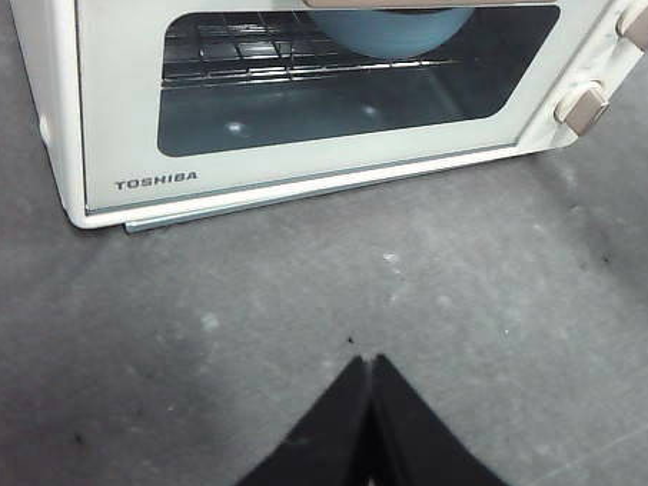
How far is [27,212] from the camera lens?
0.378 meters

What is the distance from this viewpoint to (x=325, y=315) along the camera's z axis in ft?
1.260

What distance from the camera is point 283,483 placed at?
0.081m

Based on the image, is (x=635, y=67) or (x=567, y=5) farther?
(x=635, y=67)

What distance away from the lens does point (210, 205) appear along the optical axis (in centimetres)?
37.5

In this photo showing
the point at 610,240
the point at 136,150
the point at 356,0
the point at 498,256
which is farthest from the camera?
the point at 610,240

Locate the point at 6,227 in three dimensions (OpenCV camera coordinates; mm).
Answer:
(-172, -9, 369)

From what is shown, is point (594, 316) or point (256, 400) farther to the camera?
point (594, 316)

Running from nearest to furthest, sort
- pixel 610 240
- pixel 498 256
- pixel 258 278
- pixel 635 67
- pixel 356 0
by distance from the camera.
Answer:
pixel 356 0, pixel 258 278, pixel 498 256, pixel 610 240, pixel 635 67

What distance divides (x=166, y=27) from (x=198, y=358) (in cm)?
17.1

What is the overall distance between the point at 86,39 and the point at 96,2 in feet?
0.057

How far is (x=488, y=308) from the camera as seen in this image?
0.417 m

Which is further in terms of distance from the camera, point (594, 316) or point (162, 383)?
point (594, 316)

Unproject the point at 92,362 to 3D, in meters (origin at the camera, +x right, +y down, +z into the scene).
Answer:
(-0.114, 0.059, 0.336)

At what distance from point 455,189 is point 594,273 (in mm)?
116

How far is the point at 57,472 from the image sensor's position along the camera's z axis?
0.304m

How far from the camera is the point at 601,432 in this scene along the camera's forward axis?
0.381 m

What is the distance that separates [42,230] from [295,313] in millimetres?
147

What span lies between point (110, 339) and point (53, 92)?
129 millimetres

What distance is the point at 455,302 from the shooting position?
1.354 feet

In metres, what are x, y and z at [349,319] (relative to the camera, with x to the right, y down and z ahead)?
(0.015, 0.045, 0.387)

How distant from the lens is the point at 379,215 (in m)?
0.441

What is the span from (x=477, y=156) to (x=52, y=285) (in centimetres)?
28.2
